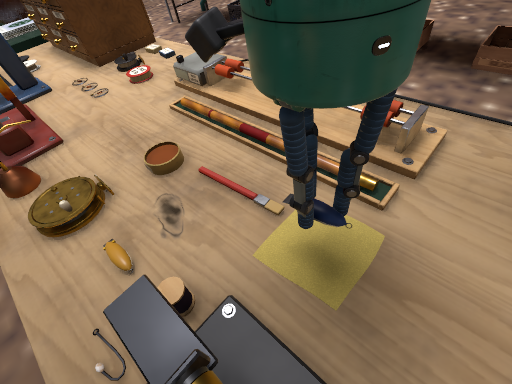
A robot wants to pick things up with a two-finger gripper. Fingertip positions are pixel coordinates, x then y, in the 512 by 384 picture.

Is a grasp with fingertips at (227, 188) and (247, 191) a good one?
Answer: No

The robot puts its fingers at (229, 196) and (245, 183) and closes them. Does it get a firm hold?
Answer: Yes

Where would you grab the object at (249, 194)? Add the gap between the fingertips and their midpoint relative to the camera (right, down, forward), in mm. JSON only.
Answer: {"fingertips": [[230, 196], [243, 183]], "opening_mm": 34, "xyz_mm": [-30, -4, 431]}

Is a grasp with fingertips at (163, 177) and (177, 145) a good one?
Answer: Yes

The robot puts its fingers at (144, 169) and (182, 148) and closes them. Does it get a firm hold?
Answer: Yes

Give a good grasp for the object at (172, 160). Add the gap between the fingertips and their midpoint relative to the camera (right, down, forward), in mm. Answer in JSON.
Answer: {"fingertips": [[142, 171], [187, 151]], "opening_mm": 90, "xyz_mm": [-170, -58, 503]}

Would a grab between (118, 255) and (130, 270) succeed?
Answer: No

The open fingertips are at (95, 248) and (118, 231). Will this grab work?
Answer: No

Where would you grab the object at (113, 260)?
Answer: [[107, 270], [135, 247]]

